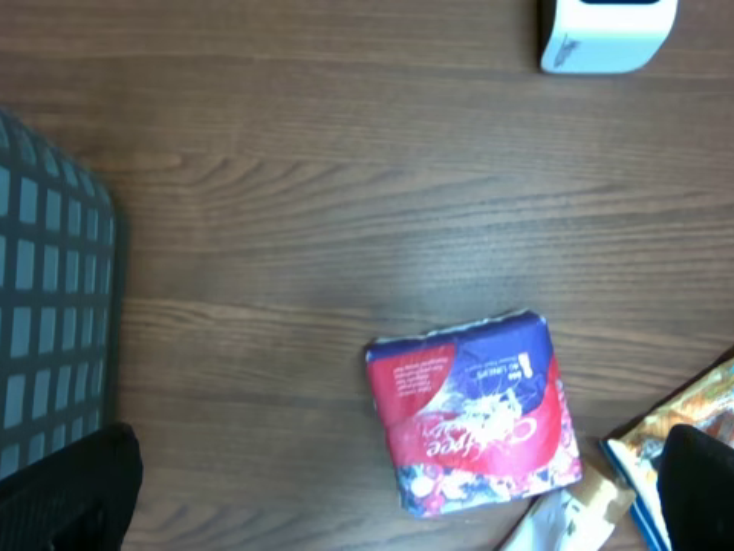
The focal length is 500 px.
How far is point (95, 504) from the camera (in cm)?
8.2
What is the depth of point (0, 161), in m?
0.248
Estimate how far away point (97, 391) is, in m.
0.359
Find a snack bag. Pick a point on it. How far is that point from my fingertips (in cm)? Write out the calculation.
Where the fingertips would meet: at (386, 452), depth ≈ 9.5 cm
Snack bag: at (467, 384), depth ≈ 34.8 cm
Ahead = object depth − fingertip depth = 34.8 − 9.5 = 25.3 cm
Right of the fingertips ≈ 5.4 cm
Down from the fingertips ≈ 4.2 cm
Distance = √(ahead² + right² + down²) = √(25.3² + 5.4² + 4.2²) = 26.2 cm
